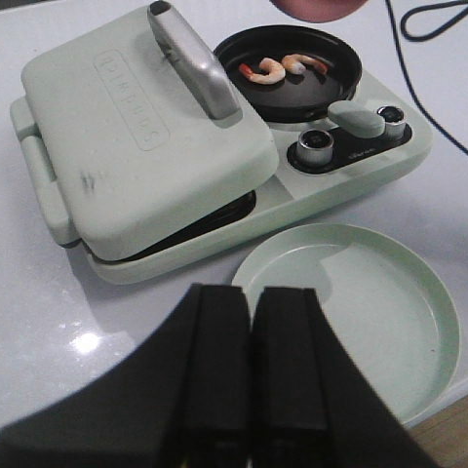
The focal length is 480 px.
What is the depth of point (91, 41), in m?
0.47
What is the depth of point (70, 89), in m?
0.43
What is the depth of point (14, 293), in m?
0.42
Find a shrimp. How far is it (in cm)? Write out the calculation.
Position in the image: (293, 62)
Edge pixels: (282, 64), (326, 64)
Size in pixels = 326 − 282 = 44 px
Physical size ≈ 5.1 cm
Distance from the camera = focal length × physical size / size in pixels = 480 × 5.1 / 44 = 55.6 cm
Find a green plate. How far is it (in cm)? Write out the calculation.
Position in the image: (388, 307)
Edge pixels: (274, 237), (453, 371)
Size in pixels = √((453 − 274)² + (371 − 237)²) = 224 px
Physical size ≈ 17.7 cm
Distance from the camera = focal length × physical size / size in pixels = 480 × 17.7 / 224 = 37.9 cm
